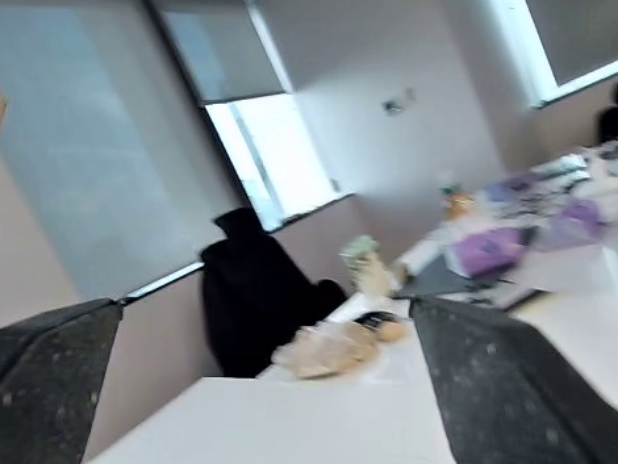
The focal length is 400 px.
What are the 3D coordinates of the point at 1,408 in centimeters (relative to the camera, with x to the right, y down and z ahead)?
(-4.6, 2.6, 5.4)

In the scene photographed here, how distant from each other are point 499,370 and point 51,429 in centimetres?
7.8

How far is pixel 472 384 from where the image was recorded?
0.074 m

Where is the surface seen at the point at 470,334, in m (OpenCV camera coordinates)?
(0.030, 0.019, 0.076)

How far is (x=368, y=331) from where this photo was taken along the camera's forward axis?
0.734 m

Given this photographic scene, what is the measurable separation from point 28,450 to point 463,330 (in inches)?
3.13

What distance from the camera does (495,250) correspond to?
818 millimetres

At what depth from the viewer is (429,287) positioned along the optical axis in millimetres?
892

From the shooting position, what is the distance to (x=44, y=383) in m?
0.063

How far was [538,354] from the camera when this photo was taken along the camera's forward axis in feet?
0.218

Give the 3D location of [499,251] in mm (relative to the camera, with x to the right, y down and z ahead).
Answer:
(371, 42, 818)

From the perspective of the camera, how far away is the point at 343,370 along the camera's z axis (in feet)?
2.204

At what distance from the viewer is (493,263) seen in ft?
2.712

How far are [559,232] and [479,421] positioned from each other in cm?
90.2

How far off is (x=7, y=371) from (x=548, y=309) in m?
0.696

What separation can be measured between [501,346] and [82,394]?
7.9 centimetres

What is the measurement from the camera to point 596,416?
55 millimetres

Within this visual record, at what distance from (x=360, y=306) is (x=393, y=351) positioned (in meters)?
0.312
